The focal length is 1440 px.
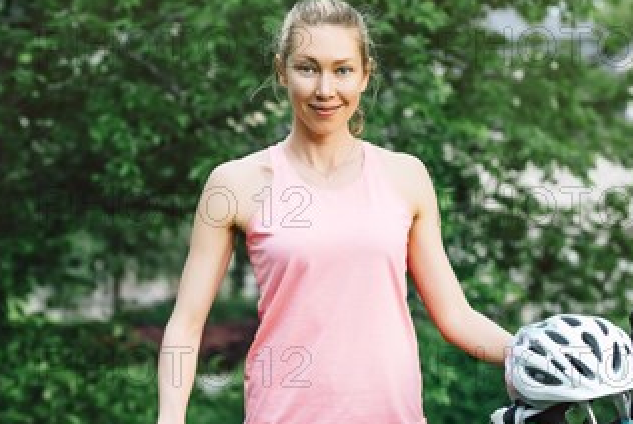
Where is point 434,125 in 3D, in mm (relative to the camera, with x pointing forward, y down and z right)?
(7611, -453, 614)

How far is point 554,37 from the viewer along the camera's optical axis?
9032 millimetres

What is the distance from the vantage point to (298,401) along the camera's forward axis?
2915 millimetres

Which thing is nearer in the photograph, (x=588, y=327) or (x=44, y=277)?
(x=588, y=327)

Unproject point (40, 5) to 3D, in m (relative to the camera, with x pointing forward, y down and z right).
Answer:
(8.43, -1.21, -1.62)

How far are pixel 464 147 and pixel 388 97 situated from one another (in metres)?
0.60

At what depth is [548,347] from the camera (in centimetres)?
271

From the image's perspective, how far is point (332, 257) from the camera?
2898mm

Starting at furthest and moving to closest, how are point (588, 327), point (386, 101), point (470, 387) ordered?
point (470, 387), point (386, 101), point (588, 327)

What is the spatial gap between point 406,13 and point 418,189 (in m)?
4.70

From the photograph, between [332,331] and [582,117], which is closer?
[332,331]

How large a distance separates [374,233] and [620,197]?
631 cm

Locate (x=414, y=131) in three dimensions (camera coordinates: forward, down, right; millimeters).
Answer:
(7628, -423, 511)

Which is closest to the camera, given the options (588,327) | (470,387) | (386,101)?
(588,327)

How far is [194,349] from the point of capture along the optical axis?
301 cm

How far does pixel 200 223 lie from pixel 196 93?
16.3 ft

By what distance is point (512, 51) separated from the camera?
878 centimetres

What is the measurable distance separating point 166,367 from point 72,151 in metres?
5.74

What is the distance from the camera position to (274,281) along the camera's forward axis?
9.66 ft

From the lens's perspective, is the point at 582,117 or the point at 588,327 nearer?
the point at 588,327

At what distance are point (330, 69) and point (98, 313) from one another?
695cm

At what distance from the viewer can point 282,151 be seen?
3.04 meters

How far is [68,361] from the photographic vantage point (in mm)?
8760
